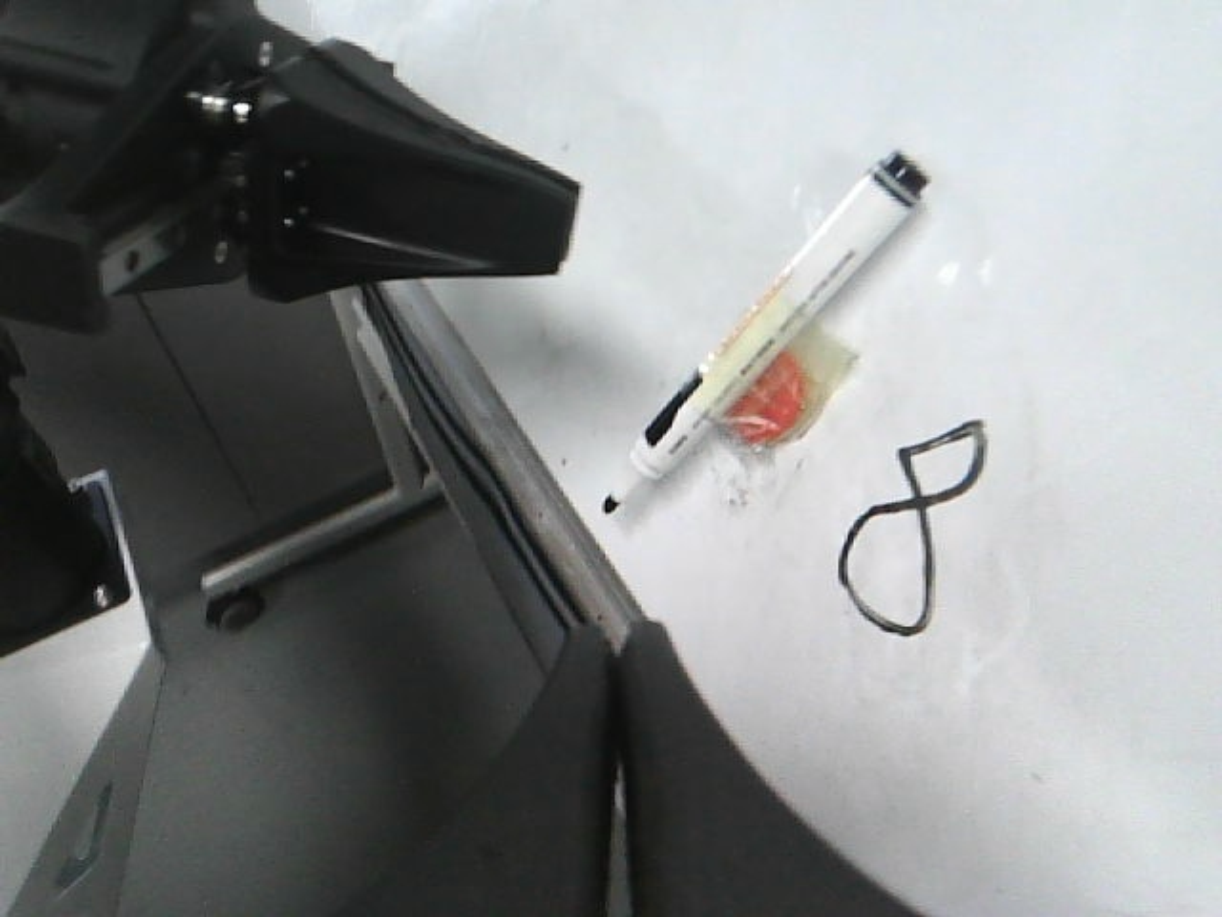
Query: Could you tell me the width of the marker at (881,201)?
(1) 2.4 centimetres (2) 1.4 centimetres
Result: (2) 1.4 centimetres
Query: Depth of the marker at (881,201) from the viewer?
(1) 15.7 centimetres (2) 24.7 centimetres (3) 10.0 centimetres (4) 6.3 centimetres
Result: (2) 24.7 centimetres
